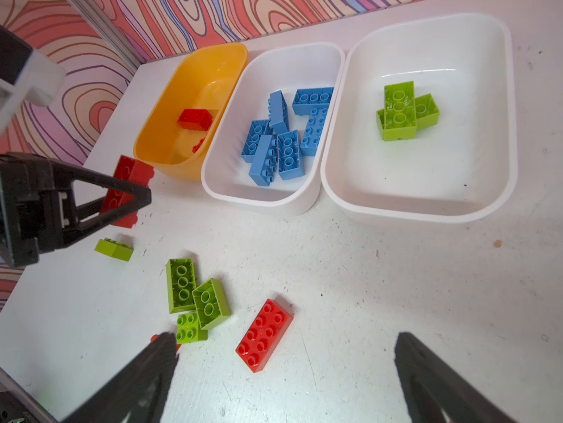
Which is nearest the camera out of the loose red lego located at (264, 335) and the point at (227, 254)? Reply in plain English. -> That would be the loose red lego located at (264, 335).
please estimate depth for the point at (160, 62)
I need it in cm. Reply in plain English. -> It's about 64.7 cm away.
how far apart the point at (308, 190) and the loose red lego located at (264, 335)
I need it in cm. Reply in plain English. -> Around 15.5 cm.
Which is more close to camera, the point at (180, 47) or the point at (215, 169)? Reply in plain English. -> Should be the point at (215, 169).
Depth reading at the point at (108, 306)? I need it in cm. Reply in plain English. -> It's 38.2 cm away.
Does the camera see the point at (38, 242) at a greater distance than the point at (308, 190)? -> no
